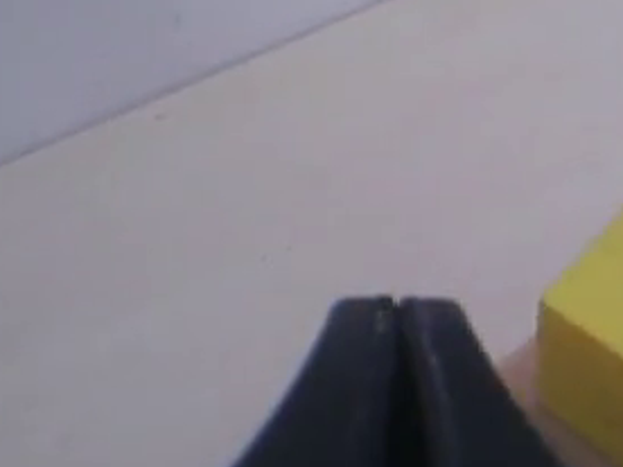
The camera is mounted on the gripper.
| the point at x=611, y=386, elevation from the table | 4.9 inches |
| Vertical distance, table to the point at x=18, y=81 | 1.6 inches |
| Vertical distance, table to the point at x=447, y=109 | 0.0 inches |
